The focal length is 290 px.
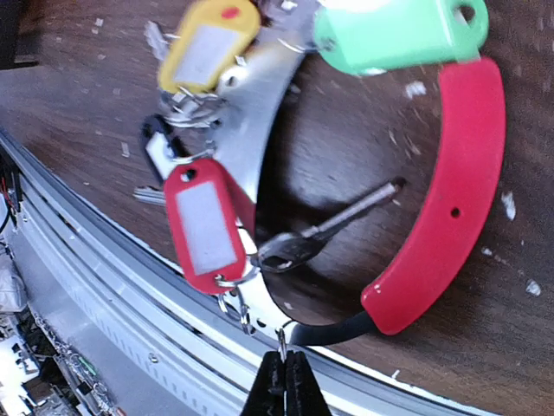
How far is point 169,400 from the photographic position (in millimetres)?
230

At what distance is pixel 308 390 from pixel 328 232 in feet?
0.17

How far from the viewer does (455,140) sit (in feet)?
0.21

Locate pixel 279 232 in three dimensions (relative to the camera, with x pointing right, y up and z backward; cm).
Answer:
(-0.1, -1.0, -11.3)

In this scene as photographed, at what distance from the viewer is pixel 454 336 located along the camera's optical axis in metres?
0.09

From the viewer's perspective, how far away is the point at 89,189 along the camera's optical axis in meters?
0.18

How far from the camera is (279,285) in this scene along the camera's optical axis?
0.397 feet

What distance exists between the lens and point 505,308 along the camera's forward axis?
0.260 feet

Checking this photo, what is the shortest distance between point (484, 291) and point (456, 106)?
0.207 ft

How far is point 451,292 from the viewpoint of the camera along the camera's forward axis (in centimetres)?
8.8

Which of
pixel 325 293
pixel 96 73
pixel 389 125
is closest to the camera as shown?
pixel 389 125

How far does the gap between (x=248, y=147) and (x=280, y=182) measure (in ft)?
0.06

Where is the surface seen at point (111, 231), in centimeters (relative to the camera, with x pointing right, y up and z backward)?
(-12.5, -1.9, -19.2)

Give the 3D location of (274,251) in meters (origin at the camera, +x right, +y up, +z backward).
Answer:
(-0.002, -0.015, -0.092)

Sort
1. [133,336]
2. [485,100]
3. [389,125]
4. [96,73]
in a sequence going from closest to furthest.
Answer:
[485,100] → [389,125] → [96,73] → [133,336]

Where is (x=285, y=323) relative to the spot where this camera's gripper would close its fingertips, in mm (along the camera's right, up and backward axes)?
(0, 13, -6)

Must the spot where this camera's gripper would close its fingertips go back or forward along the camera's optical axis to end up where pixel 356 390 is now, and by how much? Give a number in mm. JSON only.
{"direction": "forward", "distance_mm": 30}

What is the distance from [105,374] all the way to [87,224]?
0.29 m

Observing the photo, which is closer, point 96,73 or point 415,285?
point 415,285

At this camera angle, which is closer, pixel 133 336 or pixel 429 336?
pixel 429 336

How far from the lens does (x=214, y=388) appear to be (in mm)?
175

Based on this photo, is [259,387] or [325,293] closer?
[259,387]

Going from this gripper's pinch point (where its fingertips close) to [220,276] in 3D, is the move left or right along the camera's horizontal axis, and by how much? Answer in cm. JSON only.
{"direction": "left", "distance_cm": 2.1}

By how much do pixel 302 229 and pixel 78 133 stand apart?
17.1cm

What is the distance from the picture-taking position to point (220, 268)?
88 mm

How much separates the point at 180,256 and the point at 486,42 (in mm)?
114

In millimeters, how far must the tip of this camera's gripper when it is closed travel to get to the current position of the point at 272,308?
20
